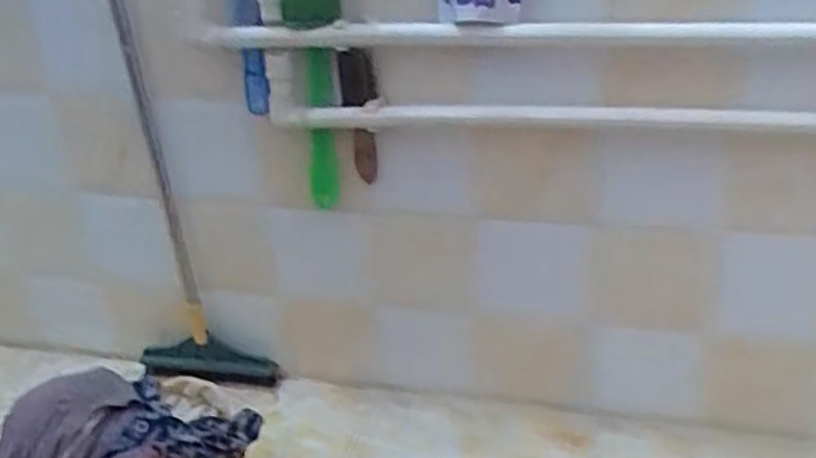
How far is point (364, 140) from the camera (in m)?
0.995
